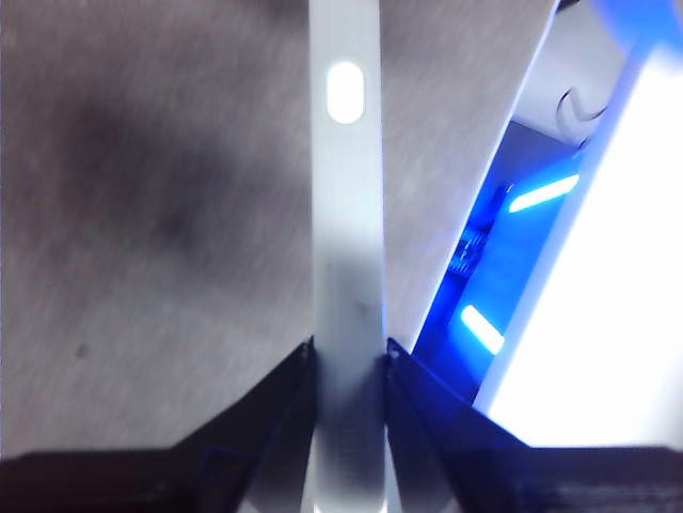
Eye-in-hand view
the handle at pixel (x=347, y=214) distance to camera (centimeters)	11.4
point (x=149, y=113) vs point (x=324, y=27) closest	point (x=324, y=27)
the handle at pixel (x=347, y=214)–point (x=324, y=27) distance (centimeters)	4.4
